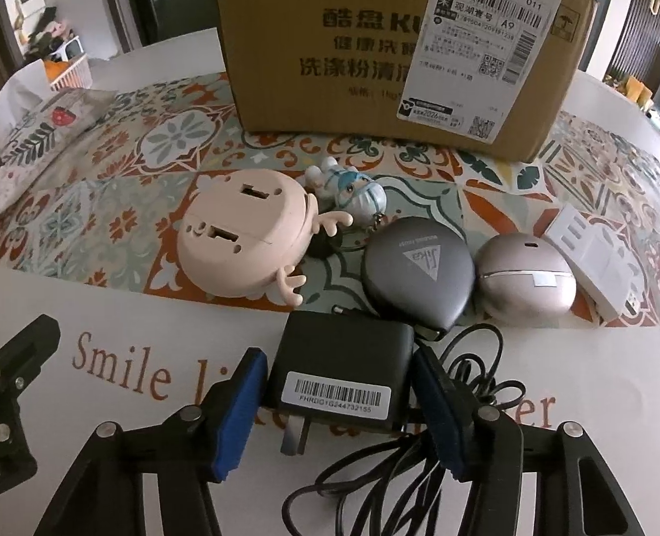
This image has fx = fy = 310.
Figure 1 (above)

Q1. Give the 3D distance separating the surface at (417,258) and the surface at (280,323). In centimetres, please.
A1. 7.2 cm

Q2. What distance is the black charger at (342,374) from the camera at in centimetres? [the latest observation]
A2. 10.2 cm

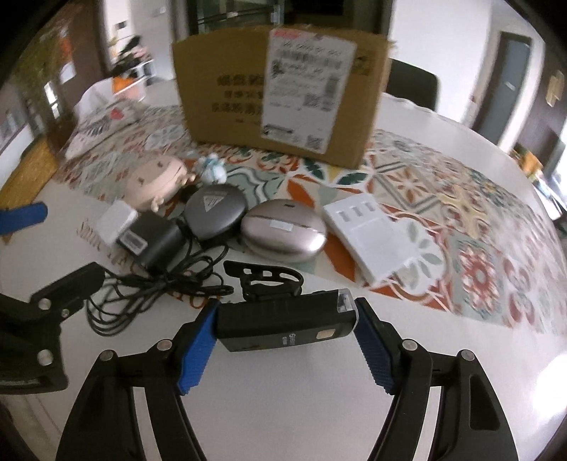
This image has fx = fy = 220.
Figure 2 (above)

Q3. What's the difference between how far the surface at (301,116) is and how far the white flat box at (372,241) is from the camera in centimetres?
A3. 3.4 cm

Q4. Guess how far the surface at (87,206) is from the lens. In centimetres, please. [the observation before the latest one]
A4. 19.9 cm

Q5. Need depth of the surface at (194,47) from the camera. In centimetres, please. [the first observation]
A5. 39.1 cm

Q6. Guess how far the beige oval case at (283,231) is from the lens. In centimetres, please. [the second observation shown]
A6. 14.8 cm

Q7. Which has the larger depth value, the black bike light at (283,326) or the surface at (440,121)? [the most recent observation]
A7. the surface at (440,121)

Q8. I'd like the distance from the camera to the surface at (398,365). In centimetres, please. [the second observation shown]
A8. 6.3 cm

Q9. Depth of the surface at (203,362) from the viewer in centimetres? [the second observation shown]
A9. 8.2 cm

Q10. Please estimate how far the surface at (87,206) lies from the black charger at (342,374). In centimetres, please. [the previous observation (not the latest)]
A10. 25.2 cm

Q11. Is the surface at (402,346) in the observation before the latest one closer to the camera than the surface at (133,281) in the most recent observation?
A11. yes

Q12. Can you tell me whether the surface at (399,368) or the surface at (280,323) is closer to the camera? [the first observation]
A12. the surface at (399,368)

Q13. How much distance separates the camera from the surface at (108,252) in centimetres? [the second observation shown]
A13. 16.8 cm

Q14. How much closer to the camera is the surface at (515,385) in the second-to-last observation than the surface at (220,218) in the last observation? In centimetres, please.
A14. 3.4 cm

